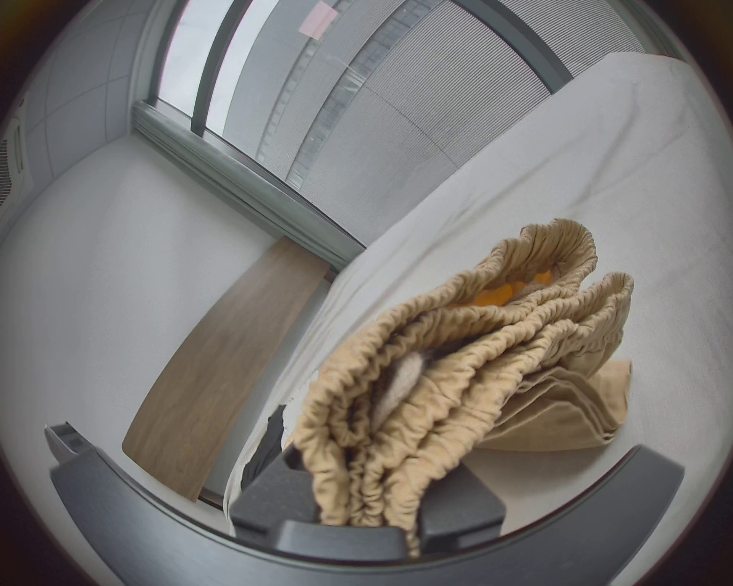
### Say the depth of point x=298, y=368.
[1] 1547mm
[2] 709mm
2

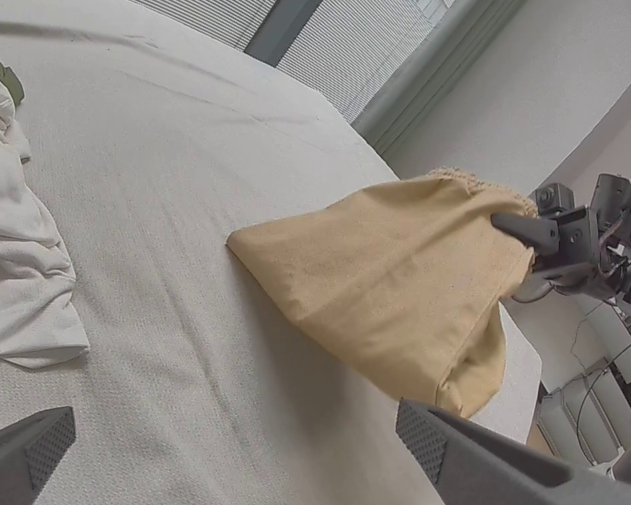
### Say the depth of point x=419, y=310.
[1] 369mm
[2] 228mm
2

